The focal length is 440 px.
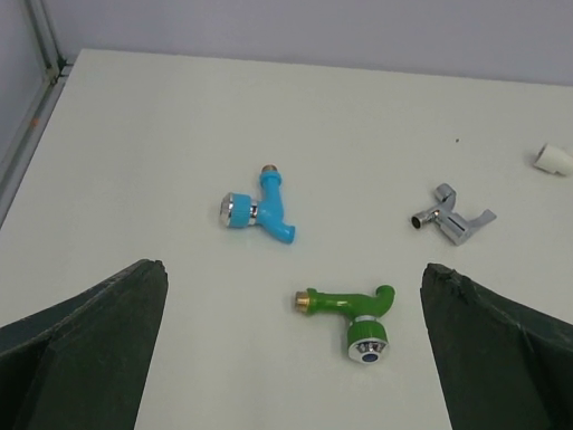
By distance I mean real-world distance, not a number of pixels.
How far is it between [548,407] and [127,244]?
0.455 m

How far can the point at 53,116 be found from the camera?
58.8 centimetres

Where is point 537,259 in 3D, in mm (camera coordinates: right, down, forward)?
(307, 55, 520)

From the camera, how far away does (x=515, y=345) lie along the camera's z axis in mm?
85

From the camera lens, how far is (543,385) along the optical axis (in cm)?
7.5

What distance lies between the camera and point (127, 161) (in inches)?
21.68

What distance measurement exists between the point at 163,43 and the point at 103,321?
2.249 ft

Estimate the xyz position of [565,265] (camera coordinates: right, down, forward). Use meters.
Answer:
(0.342, 0.062, 0.520)

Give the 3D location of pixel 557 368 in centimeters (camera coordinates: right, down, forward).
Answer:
(4.5, 2.6, 7.1)

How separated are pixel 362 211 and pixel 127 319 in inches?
17.53

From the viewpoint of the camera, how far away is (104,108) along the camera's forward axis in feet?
1.996

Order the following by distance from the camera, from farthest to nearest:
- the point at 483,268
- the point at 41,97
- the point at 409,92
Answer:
the point at 409,92, the point at 41,97, the point at 483,268

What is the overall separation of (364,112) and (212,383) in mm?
454

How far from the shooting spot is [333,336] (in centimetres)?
43.1

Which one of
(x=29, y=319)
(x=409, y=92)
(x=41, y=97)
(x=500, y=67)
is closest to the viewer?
(x=29, y=319)

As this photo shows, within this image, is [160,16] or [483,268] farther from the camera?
[160,16]

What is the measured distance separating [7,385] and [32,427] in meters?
0.012

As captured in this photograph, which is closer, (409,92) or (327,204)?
(327,204)

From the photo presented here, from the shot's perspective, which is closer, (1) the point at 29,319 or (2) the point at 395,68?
(1) the point at 29,319

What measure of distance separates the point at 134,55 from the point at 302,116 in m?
0.287

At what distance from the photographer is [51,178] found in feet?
1.710

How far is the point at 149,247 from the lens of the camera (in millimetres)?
474

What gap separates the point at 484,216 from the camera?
52.3 centimetres
